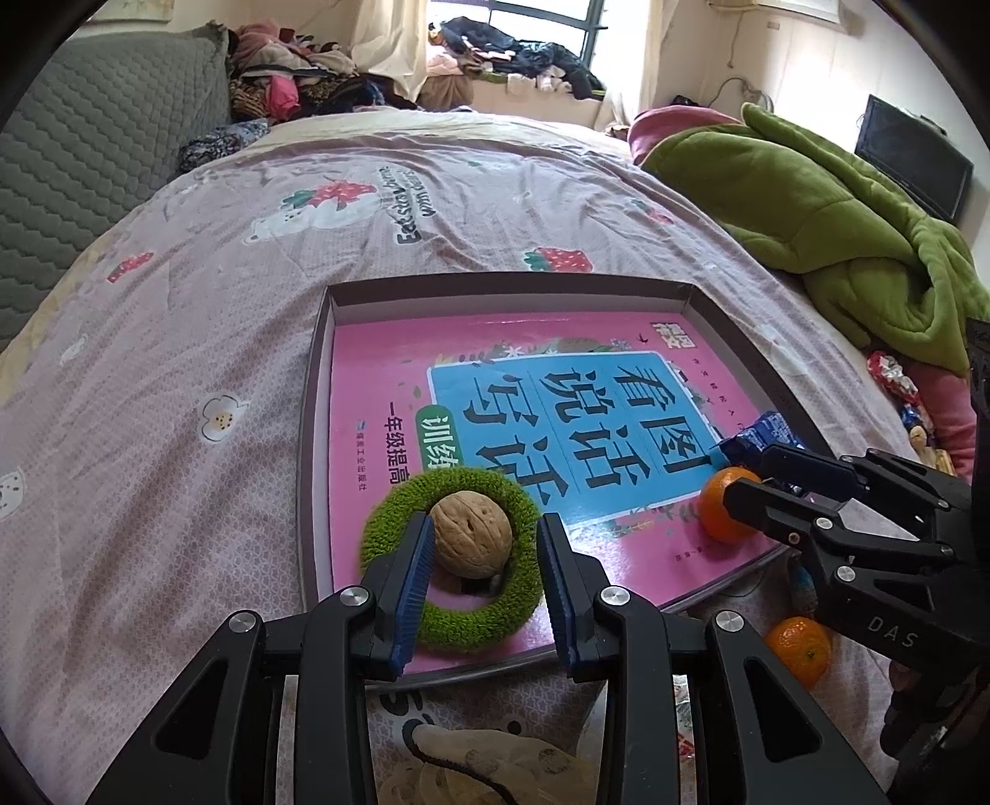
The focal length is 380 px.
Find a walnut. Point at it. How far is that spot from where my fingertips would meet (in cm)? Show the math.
Where the fingertips would meet: at (488, 524), depth ≈ 13.1 cm
Walnut: at (472, 542), depth ≈ 13.5 cm
Forward = object depth - fingertip depth = 13.5 - 13.1 = 0.4 cm
Right of the fingertips ≈ -0.6 cm
Down from the fingertips ≈ 0.8 cm
Distance = √(forward² + right² + down²) = √(0.4² + (-0.6)² + 0.8²) = 1.1 cm
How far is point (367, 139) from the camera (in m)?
0.550
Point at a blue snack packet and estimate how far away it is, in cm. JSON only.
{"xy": [761, 434], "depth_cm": 18.3}
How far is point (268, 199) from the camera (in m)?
0.363
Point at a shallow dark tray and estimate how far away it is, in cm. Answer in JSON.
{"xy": [508, 287], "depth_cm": 25.7}
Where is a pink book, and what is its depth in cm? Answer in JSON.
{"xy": [384, 384], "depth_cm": 20.9}
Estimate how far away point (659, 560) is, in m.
0.159
